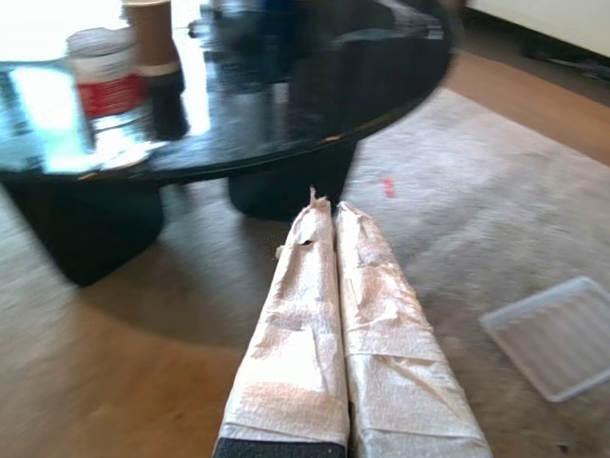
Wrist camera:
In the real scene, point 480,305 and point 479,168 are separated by 46.1 cm, point to point.
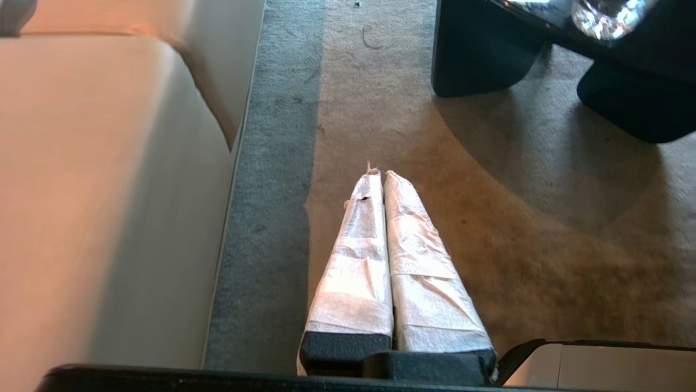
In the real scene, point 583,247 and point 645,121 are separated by 35.3 cm, point to point.
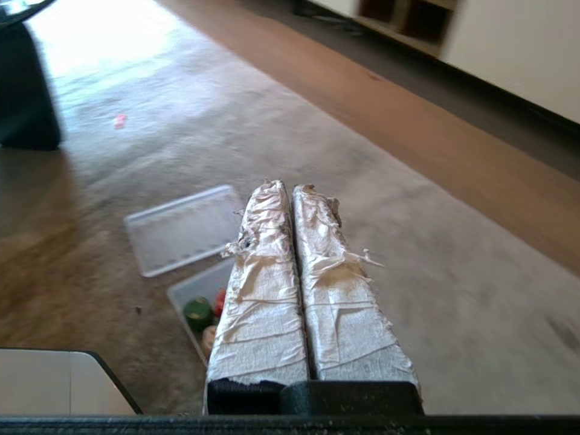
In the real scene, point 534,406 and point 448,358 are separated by 14.5 cm, point to point.
